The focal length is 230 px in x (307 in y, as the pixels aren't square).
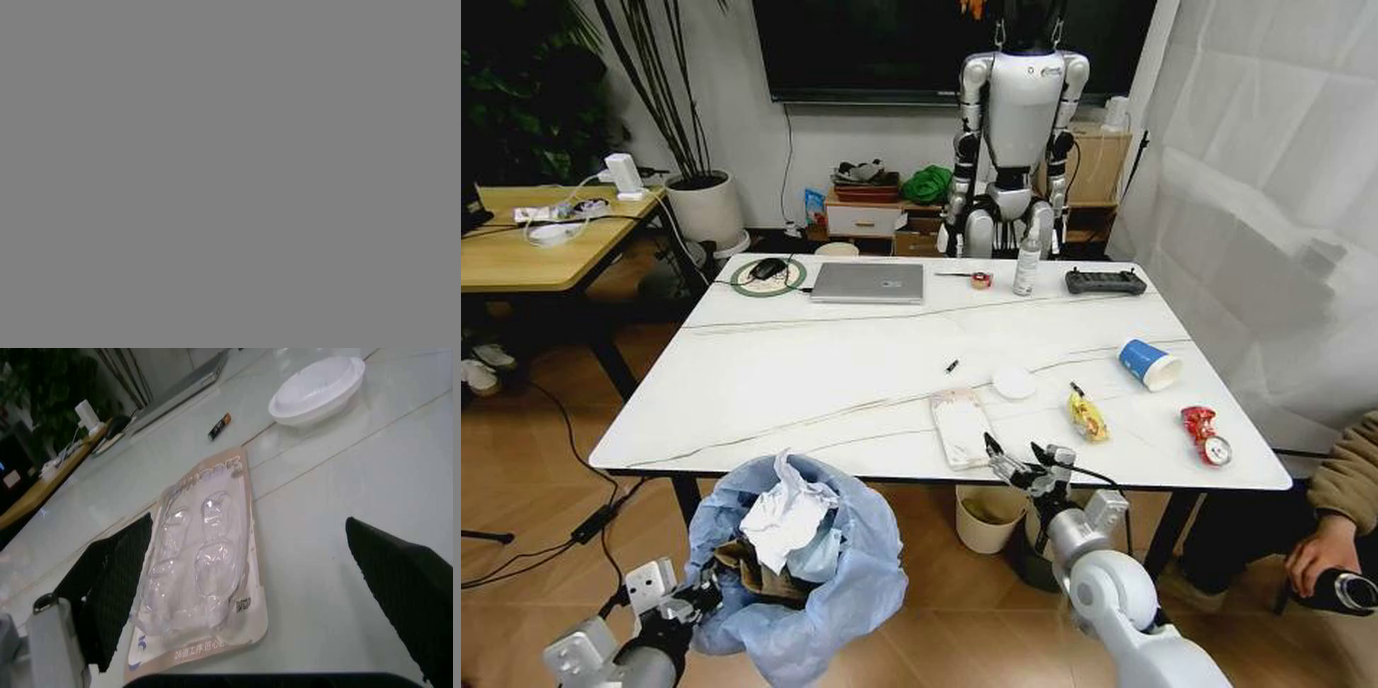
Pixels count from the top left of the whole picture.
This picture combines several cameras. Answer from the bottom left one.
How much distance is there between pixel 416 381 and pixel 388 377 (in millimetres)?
26

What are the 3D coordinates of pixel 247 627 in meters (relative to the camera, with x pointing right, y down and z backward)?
(0.013, 0.045, -0.126)

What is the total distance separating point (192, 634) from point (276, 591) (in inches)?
2.13

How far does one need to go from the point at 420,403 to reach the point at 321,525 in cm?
10.8

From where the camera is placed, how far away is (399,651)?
9.2cm

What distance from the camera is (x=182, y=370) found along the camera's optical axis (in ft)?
7.73

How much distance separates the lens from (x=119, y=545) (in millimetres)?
90

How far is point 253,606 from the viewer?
131 millimetres

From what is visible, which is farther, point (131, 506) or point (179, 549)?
point (131, 506)

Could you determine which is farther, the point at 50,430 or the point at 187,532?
the point at 50,430

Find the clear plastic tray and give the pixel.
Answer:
(205,568)

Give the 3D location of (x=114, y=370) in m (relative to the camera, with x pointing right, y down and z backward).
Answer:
(-1.052, -1.060, -2.165)

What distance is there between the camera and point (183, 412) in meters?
0.51

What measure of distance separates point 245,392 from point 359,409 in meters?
0.22

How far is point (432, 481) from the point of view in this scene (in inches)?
5.01

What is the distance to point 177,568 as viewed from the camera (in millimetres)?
187

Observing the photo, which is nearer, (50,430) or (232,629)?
(232,629)

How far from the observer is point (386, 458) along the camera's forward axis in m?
0.15
